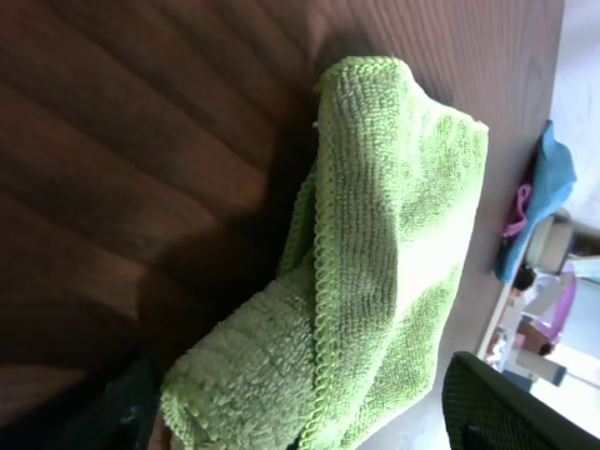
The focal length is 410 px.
Q1. What's the distance to point <286, 311> from the camera position?
A1. roughly 9.9 cm

Q2. Give the depth of point <208, 170> relative to the camera.
A2. roughly 9.5 cm

Q3. For this image, is the camera closer to point <128, 84> or not, when compared with point <539, 161>?
A3. yes

Q4. quick q: point <498, 96> under 10 cm from the cam?
A4. no

Q5. Identify whichever of point <90, 305> and point <241, 199> lies farther from the camera.
A5. point <241, 199>

Q6. Taking depth into account, what's the distance between point <208, 170> and point <286, 311>?
A6. roughly 3.9 cm

